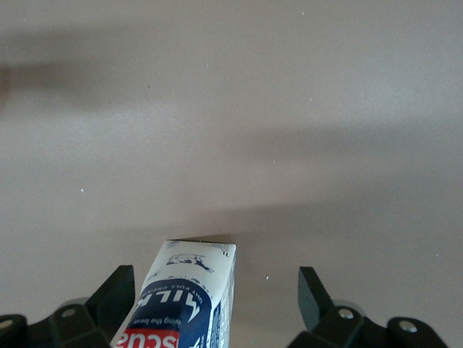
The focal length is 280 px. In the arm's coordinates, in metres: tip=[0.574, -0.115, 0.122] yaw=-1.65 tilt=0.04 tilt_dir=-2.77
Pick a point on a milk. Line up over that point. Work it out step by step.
Milk: at (190, 291)
Going straight down, the gripper lands at: (221, 220)
Offset right in the picture ≈ -0.017 m
Offset up in the picture ≈ -0.012 m
Picture right, in the arm's axes = (cos(yaw), sin(yaw)) = (cos(-1.65), sin(-1.65)) = (-0.079, -0.997)
Picture up, in the arm's axes = (-sin(yaw), cos(yaw)) = (0.997, -0.079)
Move = offset right × picture right + offset up × picture up = -0.017 × (-0.079, -0.997) + (-0.012) × (0.997, -0.079) = (-0.011, 0.018) m
Target = tip + move = (0.574, -0.115) + (-0.011, 0.018) = (0.563, -0.097) m
Distance to move = √((-0.011)² + 0.018²) = 0.021 m
Lined up already (within 0.02 m)? 0.021 ≥ 0.02, so no
